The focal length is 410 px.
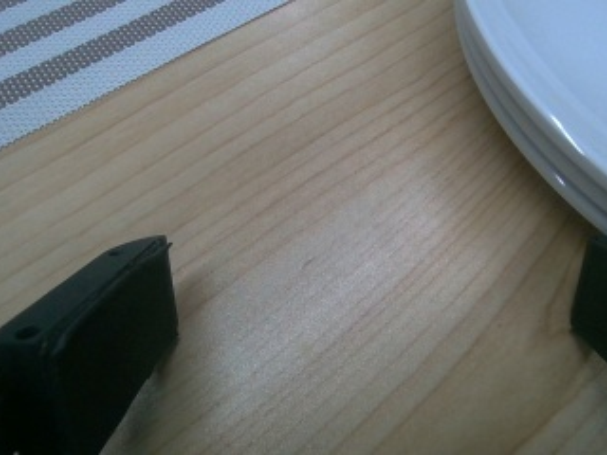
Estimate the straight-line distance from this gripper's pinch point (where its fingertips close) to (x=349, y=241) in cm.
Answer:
1.0

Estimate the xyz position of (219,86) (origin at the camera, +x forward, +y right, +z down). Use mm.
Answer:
(132, -26, -45)

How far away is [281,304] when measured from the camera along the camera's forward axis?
0.10 m

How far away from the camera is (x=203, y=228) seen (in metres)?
0.11

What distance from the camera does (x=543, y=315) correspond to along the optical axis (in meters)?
0.09

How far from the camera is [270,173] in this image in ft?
0.38

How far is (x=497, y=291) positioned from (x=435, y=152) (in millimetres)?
43

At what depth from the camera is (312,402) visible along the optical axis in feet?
0.29

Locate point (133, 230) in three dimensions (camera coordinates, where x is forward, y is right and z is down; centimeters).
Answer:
(11.1, -4.4, 0.1)

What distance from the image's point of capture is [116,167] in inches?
4.73

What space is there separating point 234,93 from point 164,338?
7.8 centimetres

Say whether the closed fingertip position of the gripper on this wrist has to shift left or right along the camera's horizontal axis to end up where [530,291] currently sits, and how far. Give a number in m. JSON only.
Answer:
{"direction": "right", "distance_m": 0.038}

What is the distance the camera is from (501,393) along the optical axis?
87mm

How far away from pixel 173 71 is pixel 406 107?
0.248ft

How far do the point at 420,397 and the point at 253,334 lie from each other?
0.04 metres

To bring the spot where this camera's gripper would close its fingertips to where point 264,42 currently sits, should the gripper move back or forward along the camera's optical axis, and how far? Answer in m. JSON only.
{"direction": "forward", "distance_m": 0.027}

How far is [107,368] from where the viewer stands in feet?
0.22

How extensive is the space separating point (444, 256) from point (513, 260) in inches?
0.68

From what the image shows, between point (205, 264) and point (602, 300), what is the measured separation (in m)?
0.09

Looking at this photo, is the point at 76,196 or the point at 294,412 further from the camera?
the point at 76,196

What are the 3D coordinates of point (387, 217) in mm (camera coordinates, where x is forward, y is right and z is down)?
(108, 22, -3)

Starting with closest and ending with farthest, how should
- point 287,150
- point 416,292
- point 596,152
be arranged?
point 596,152
point 416,292
point 287,150

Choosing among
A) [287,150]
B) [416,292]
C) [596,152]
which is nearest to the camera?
[596,152]

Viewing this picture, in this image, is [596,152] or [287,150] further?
[287,150]

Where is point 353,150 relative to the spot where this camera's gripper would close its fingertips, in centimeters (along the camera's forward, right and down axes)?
(0.5, -0.3, -2.9)

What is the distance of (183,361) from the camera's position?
0.312 feet

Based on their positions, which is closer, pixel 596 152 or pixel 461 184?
pixel 596 152
